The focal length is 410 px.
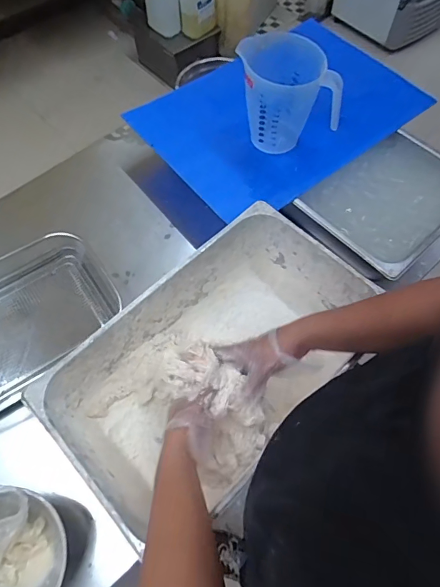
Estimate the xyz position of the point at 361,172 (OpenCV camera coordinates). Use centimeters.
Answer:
(30.2, -25.9, 88.6)

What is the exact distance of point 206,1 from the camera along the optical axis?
2157mm

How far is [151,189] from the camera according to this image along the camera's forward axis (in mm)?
975

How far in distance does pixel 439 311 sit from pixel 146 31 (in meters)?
2.305

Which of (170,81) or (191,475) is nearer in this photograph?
(191,475)

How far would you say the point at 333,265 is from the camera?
717 mm

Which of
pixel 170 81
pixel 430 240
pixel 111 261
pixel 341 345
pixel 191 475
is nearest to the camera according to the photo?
pixel 191 475

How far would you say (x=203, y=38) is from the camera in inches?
87.28

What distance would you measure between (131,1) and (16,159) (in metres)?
1.111

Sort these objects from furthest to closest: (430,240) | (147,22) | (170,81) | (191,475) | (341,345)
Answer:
(170,81)
(147,22)
(430,240)
(341,345)
(191,475)

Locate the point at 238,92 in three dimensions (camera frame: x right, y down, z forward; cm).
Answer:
(4.3, -47.5, 97.7)

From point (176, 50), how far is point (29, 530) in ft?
7.537

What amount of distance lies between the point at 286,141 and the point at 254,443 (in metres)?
0.608

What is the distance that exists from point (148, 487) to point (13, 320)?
422 mm

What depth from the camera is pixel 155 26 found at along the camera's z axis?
2169mm

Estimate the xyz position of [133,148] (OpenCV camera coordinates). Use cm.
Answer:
(-21.2, -35.4, 101.2)

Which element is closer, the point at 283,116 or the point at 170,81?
the point at 283,116

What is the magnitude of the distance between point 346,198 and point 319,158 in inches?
5.53

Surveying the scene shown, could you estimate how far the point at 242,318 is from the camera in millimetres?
822

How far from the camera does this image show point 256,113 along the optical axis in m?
0.798

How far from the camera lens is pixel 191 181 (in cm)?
84.0

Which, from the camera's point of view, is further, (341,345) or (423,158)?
(423,158)

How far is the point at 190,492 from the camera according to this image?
48.9 cm
